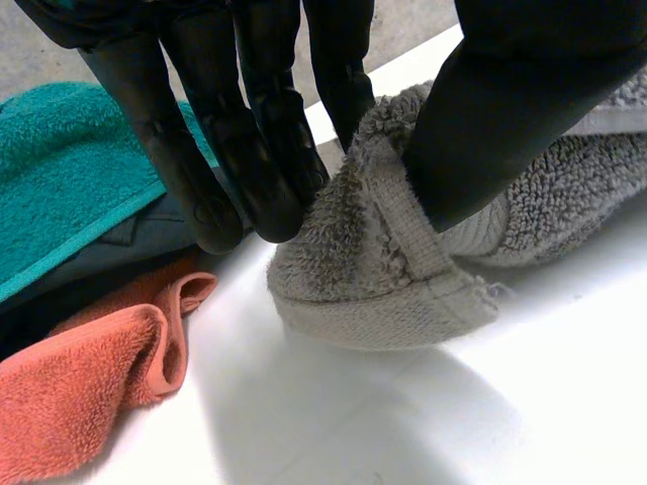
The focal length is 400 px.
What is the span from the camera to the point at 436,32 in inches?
29.57

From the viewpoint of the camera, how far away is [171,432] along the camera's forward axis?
0.18 meters

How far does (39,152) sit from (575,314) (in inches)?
9.85

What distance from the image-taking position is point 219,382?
191 millimetres

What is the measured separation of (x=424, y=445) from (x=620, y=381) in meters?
0.06

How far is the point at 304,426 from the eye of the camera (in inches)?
5.95

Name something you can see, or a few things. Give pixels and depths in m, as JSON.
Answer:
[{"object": "orange towel", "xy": [81, 384], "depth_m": 0.171}]

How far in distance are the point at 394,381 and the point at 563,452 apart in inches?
2.24

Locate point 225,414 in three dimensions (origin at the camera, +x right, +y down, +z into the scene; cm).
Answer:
(-4.3, 7.4, 17.3)

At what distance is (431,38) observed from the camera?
725 millimetres

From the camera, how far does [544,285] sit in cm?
15.3

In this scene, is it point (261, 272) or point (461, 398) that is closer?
point (461, 398)

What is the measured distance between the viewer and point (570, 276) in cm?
15.2

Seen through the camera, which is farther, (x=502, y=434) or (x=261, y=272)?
(x=261, y=272)

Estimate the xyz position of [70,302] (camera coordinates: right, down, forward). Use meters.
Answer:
(-0.131, 0.029, 0.202)

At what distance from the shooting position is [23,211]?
19.4 centimetres

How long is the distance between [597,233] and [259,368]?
0.519 feet

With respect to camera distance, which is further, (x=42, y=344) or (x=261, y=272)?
(x=261, y=272)
